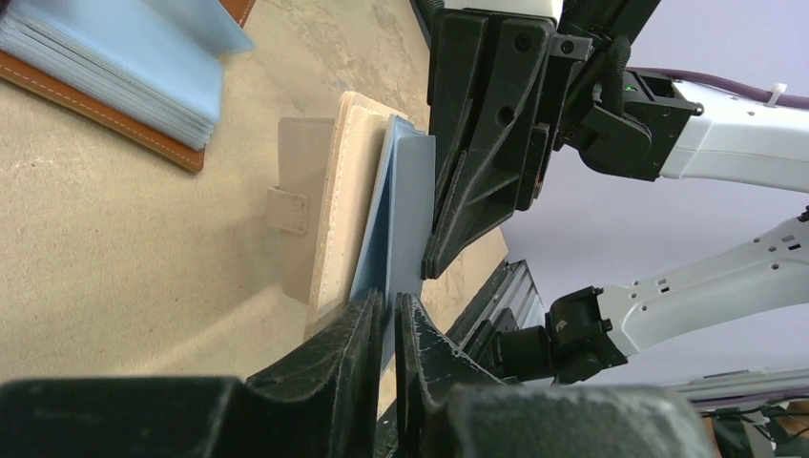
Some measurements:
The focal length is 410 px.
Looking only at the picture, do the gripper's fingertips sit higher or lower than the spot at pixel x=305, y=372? higher
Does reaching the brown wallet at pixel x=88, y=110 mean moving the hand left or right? left
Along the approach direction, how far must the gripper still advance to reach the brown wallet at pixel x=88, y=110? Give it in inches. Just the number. 3.6
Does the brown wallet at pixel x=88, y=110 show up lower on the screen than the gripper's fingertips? no
